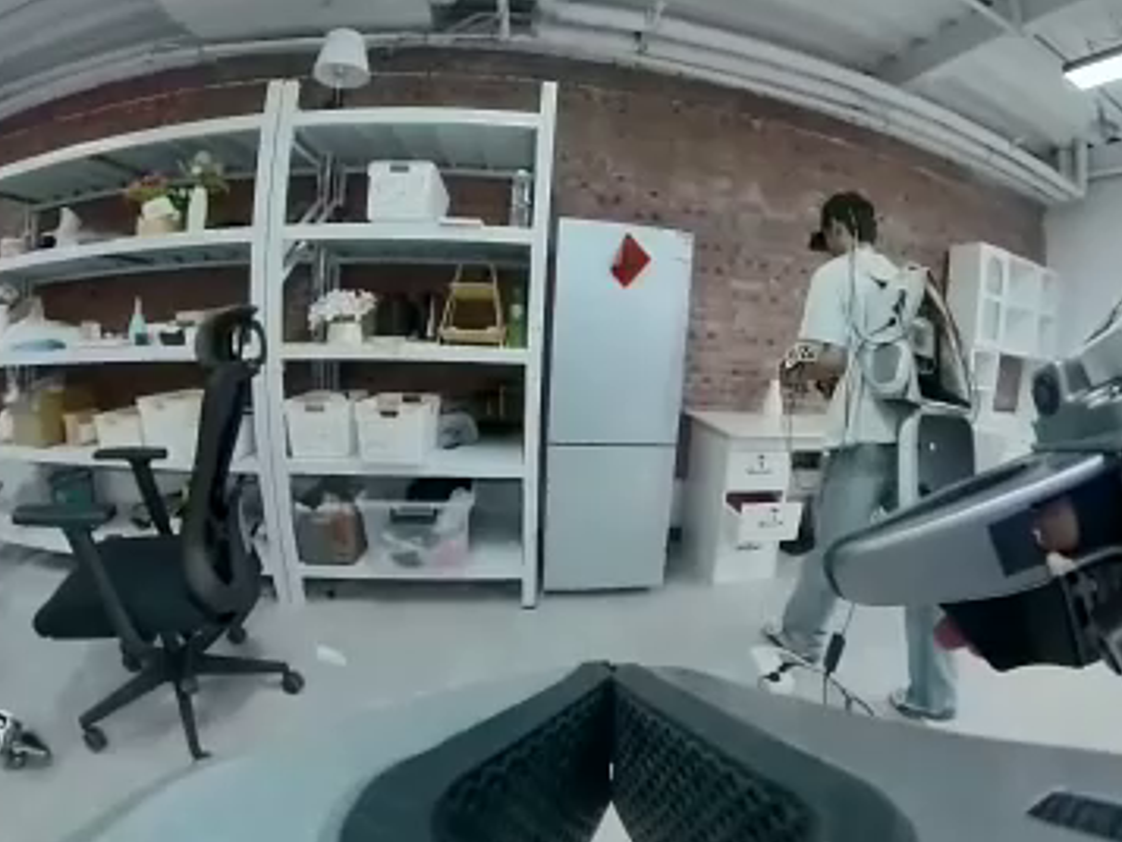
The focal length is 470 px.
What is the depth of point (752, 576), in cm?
218.0
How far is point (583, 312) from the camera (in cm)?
172.7
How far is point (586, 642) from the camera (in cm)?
165.5
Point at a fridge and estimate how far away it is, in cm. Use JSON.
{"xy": [617, 281], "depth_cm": 172.4}
